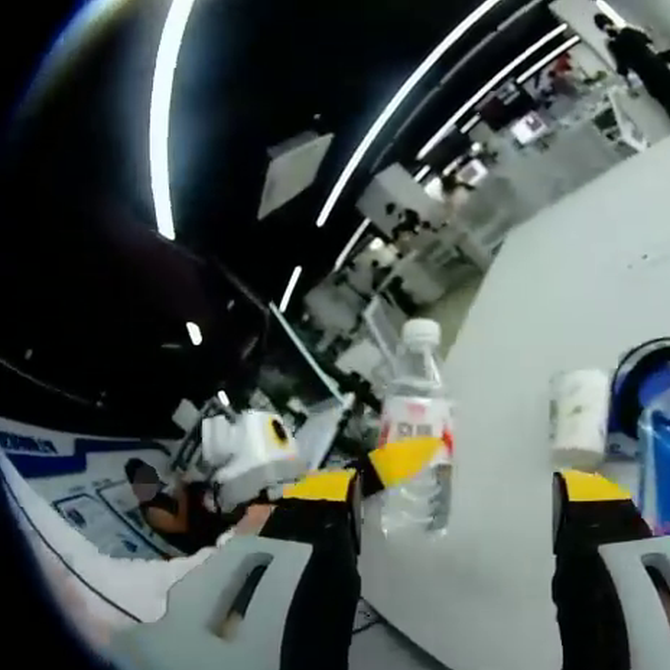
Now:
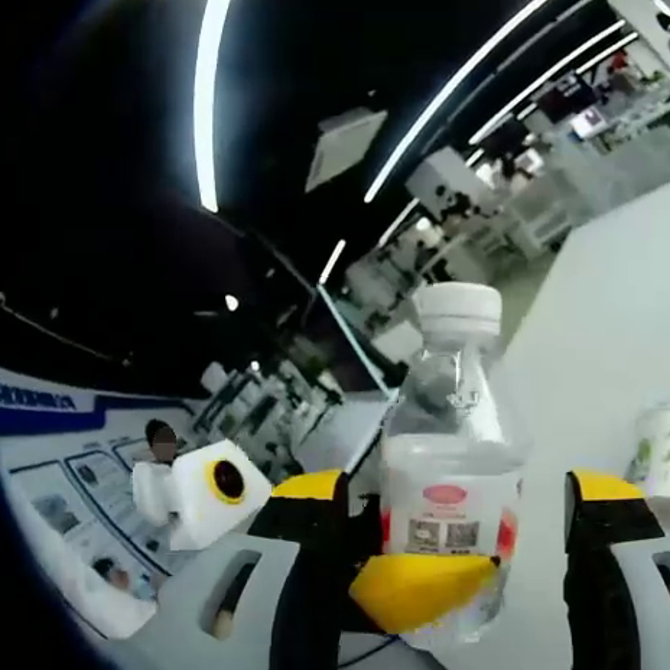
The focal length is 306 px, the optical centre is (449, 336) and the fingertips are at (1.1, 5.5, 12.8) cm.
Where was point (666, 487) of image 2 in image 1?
[576, 440]
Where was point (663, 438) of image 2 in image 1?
[568, 395]
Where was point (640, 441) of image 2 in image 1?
[550, 403]
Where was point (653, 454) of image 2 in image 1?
[560, 411]
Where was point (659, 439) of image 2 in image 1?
[564, 397]
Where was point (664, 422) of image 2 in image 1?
[569, 381]
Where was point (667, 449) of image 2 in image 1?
[573, 405]
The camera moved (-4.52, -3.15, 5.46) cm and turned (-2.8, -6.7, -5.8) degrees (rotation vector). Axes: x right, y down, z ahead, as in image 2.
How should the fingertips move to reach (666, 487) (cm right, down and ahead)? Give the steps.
Same point in image 1: (576, 440)
Lens distortion: too large to triangulate
Depth ≈ 17.8 cm
Right of the camera ≈ 17.4 cm
Down from the camera ≈ 12.2 cm
From the fingertips = (right, down, depth) − fingertips = (17.4, 12.2, 17.8) − (1.1, 5.5, 12.8) = (16.3, 6.7, 5.0) cm
Between the fingers? no
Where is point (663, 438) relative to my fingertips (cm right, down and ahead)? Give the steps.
Same point in image 1: (568, 395)
Lens distortion: too large to triangulate
Depth ≈ 20.5 cm
Right of the camera ≈ 18.3 cm
Down from the camera ≈ 8.8 cm
From the fingertips = (right, down, depth) − fingertips = (18.3, 8.8, 20.5) − (1.1, 5.5, 12.8) = (17.2, 3.3, 7.7) cm
Between the fingers? no
